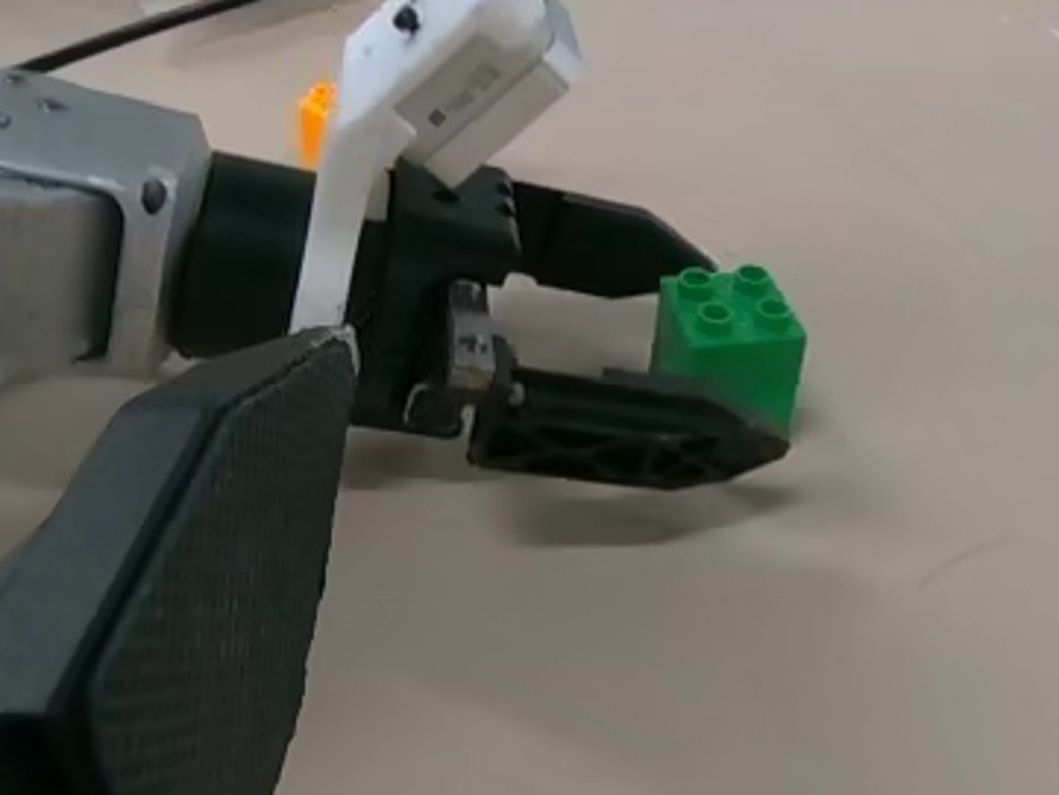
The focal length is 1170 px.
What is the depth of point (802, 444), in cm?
29.9
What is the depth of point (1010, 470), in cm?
29.8
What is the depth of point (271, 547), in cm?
7.9
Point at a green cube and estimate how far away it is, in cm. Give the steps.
Location: (734, 341)
Opposite edges: (655, 333), (803, 356)
Size in the image = sqrt((803 - 655)**2 + (356 - 333)**2) = 150 px
Physical size ~ 3.7 cm
Depth = focal length * physical size / size in the image = 1170 * 3.7 / 150 = 28.9 cm
